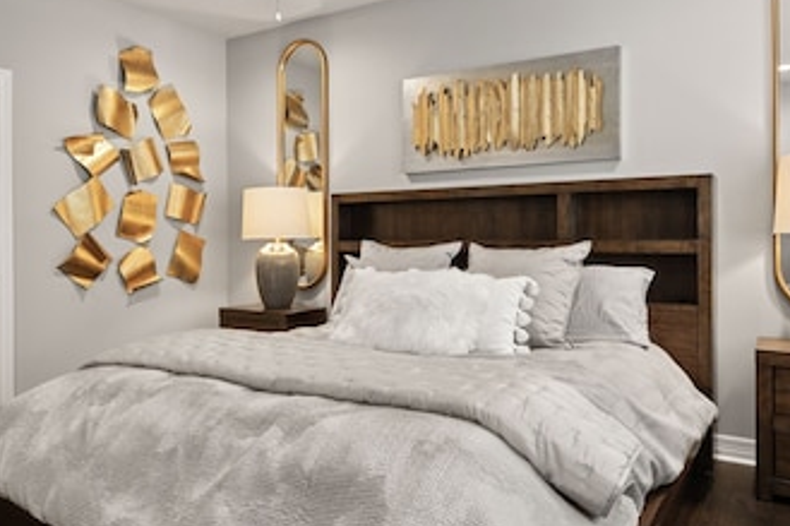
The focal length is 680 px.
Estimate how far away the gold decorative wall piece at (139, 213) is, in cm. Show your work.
Edge pixels: (137, 189), (137, 244)
Physical span ≈ 36.2 cm
Span in pixels = 244 - 189 = 55 px
Distance from the camera = focal length * physical span / span in pixels = 680 * 36.2 / 55 = 447.6 cm
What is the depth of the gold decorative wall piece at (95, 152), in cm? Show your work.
Edge pixels: (70, 136), (106, 171)
Physical span ≈ 31.0 cm
Span in pixels = sqrt((106 - 70)^2 + (171 - 136)^2) = 50 px
Distance from the camera = focal length * physical span / span in pixels = 680 * 31.0 / 50 = 421.6 cm
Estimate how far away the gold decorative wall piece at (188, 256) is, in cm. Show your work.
Edge pixels: (194, 232), (181, 281)
Physical span ≈ 36.2 cm
Span in pixels = sqrt((194 - 181)^2 + (281 - 232)^2) = 51 px
Distance from the camera = focal length * physical span / span in pixels = 680 * 36.2 / 51 = 482.7 cm
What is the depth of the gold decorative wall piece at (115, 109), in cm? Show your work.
Edge pixels: (115, 88), (115, 135)
Physical span ≈ 30.1 cm
Span in pixels = 135 - 88 = 47 px
Distance from the camera = focal length * physical span / span in pixels = 680 * 30.1 / 47 = 435.5 cm
